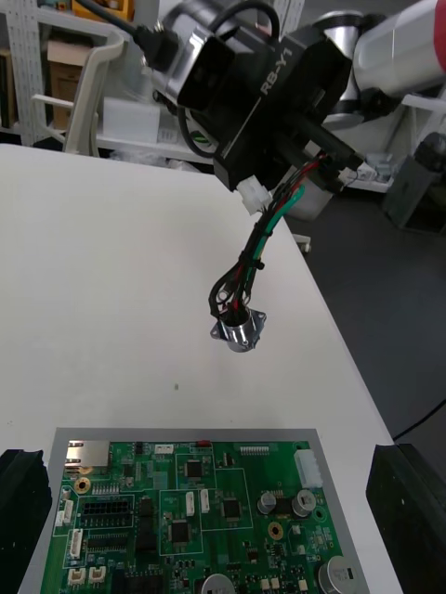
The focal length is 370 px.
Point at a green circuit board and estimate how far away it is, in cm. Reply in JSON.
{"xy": [141, 516], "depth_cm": 21.1}
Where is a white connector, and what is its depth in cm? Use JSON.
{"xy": [253, 197], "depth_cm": 28.2}
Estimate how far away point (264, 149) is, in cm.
26.7
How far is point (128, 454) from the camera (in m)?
0.241
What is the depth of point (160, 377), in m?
0.484
